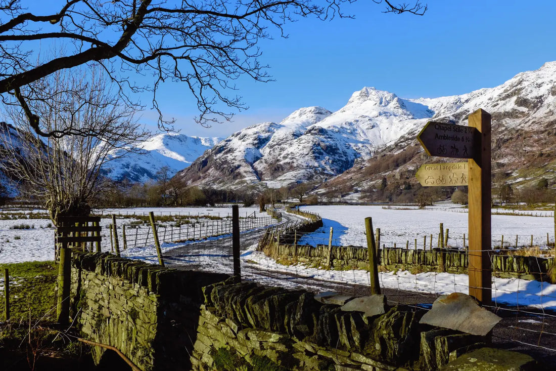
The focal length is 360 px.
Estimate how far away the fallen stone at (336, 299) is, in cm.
358.2
